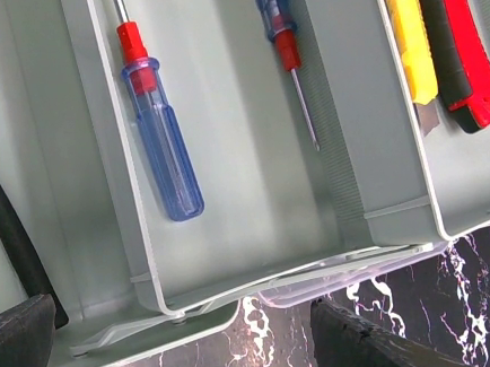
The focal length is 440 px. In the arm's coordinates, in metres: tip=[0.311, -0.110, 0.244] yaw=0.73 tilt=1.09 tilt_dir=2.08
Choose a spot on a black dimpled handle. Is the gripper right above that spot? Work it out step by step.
Black dimpled handle: pixel (27, 263)
Going straight down, the gripper lands at: (71, 320)
Gap right in the picture ~ -0.038 m
Gap up in the picture ~ 0.041 m
Picture right, in the arm's axes = (cos(yaw), sin(yaw)) = (cos(0.73), sin(0.73)) = (0.745, 0.667)
Picture up, in the arm's axes = (-sin(yaw), cos(yaw)) = (-0.667, 0.745)
Move = gap right * picture right + gap up * picture up = -0.038 * (0.745, 0.667) + 0.041 * (-0.667, 0.745) = (-0.056, 0.005) m
Goal = tip + move = (0.311, -0.110) + (-0.056, 0.005) = (0.255, -0.105) m
Length of the move = sqrt((-0.056)**2 + 0.005**2) = 0.056 m
Lined up (within 0.02 m)? 0.056 >= 0.02, so no
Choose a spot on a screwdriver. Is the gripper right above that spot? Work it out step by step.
Screwdriver: pixel (165, 147)
Going straight down, the gripper lands at: (71, 320)
Gap right in the picture ~ 0.025 m
Gap up in the picture ~ 0.097 m
Picture right, in the arm's axes = (cos(yaw), sin(yaw)) = (cos(0.73), sin(0.73)) = (0.745, 0.667)
Picture up, in the arm's axes = (-sin(yaw), cos(yaw)) = (-0.667, 0.745)
Move = gap right * picture right + gap up * picture up = 0.025 * (0.745, 0.667) + 0.097 * (-0.667, 0.745) = (-0.046, 0.089) m
Goal = tip + move = (0.311, -0.110) + (-0.046, 0.089) = (0.265, -0.021) m
Length of the move = sqrt((-0.046)**2 + 0.089**2) = 0.100 m
Lined up (within 0.02 m)? 0.100 >= 0.02, so no
